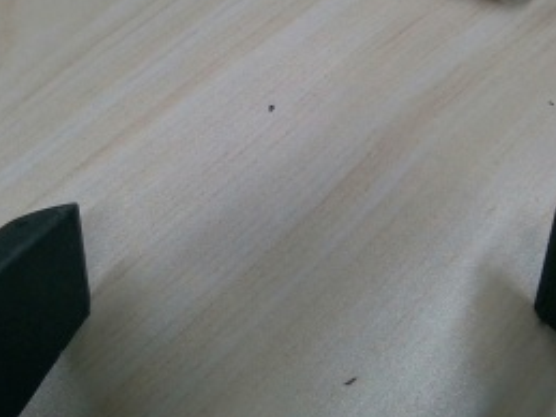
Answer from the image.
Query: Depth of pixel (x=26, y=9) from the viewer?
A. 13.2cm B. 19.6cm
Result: A
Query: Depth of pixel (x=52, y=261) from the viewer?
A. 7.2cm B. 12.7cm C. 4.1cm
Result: A
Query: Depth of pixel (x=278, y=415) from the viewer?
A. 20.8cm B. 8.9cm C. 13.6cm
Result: B
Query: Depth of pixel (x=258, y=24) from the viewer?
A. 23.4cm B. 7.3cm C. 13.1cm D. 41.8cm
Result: C
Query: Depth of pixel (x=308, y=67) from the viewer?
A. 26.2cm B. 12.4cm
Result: B
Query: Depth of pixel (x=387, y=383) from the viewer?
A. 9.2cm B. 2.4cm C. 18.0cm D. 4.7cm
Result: A
